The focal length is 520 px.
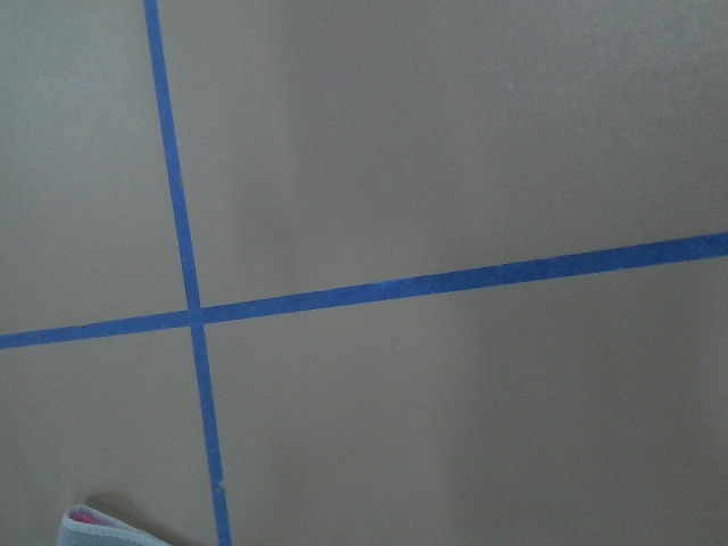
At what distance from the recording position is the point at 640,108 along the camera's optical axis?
235mm

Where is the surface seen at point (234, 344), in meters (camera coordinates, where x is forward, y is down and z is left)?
(0.315, 0.044, 0.078)

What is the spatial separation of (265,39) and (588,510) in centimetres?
30.1

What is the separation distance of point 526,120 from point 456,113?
1.35 inches

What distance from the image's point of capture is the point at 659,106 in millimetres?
232

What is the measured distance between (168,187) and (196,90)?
62 millimetres

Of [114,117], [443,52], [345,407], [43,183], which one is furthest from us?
[43,183]

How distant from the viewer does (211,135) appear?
0.317 meters

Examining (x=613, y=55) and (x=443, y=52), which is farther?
(x=443, y=52)

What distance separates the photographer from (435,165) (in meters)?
0.269

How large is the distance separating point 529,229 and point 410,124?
0.082 m

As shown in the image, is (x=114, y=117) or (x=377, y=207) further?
(x=114, y=117)

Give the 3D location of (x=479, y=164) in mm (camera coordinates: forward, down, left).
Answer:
(261, -53, -57)

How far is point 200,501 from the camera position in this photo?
0.328 m

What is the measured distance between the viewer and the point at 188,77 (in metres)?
0.322

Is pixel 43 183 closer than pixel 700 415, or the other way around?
pixel 700 415

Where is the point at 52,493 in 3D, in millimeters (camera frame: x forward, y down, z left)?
(375, 159, 224)

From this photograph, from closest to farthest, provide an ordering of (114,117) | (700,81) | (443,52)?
(700,81) < (443,52) < (114,117)

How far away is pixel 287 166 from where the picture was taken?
30.0 cm

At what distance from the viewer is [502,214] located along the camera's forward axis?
0.258 metres

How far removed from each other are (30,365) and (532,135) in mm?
372

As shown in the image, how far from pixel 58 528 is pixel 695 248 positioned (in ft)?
1.434

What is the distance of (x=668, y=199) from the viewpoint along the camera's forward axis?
0.232 m
